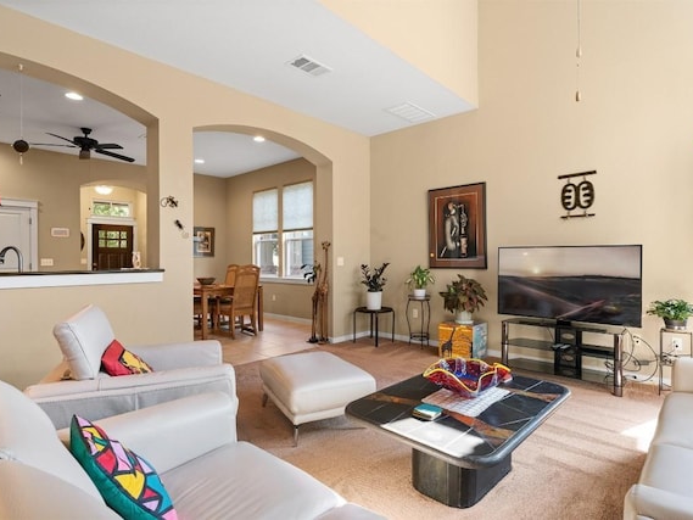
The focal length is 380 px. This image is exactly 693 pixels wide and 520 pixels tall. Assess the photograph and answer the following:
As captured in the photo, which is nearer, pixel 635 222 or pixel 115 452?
pixel 115 452

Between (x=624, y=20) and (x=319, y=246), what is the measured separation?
4.16 m

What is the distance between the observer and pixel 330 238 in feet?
17.5

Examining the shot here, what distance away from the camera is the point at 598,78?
3775 millimetres

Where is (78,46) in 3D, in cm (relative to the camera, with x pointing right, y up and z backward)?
(-218, 173, -315)

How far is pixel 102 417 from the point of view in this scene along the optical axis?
5.67 ft

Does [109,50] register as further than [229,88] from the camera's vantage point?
No

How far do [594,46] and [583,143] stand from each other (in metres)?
0.95

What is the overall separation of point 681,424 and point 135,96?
4.42m

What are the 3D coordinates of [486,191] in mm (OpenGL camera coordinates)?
(1693, 821, -4592)

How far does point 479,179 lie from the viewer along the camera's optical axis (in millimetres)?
4656

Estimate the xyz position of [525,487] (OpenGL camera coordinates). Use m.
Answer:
(0.93, -1.18, -1.98)

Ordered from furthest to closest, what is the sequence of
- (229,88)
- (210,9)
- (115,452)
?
(229,88) → (210,9) → (115,452)

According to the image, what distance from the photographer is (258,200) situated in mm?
8163

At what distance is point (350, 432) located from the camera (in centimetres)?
260

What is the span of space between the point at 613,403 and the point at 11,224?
8.37 metres

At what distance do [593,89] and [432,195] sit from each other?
202 centimetres

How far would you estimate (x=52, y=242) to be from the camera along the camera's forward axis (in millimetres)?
6656

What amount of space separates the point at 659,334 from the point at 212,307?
5715 millimetres

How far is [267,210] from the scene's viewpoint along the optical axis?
7968mm

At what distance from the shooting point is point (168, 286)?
373 centimetres

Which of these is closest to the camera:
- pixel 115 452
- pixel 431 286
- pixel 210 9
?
pixel 115 452

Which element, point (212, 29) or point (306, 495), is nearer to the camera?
point (306, 495)
